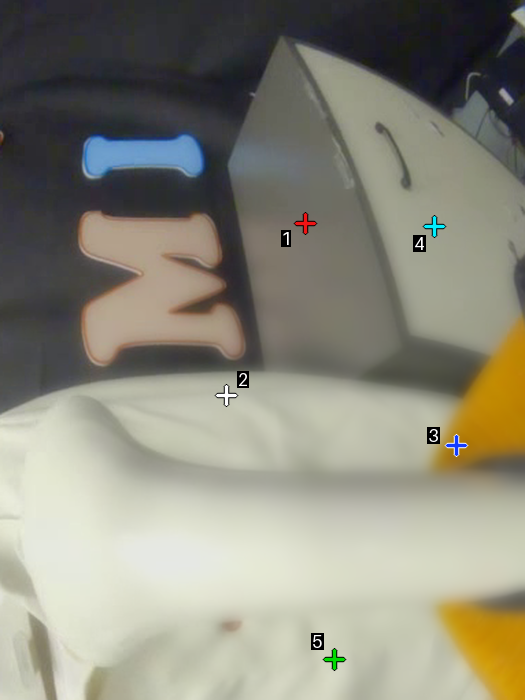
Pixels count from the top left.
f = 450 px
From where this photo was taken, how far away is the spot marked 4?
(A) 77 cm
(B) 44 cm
(B)
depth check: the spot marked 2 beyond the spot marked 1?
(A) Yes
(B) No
(B)
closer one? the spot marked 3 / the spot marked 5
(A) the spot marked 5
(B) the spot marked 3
(B)
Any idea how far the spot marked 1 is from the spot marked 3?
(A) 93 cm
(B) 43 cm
(B)
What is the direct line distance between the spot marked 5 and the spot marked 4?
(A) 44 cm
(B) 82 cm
(A)
